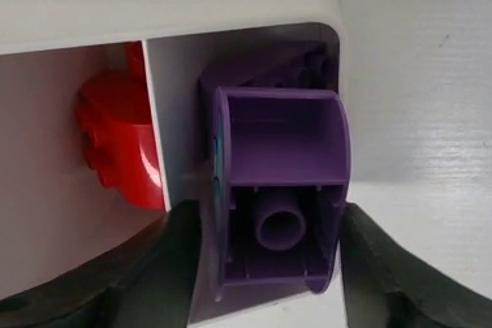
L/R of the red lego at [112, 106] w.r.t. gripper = left
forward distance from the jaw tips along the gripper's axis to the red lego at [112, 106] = 4.0 centimeters
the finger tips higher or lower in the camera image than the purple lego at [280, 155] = lower
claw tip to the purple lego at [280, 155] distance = 2.6 centimeters
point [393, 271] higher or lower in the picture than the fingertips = lower
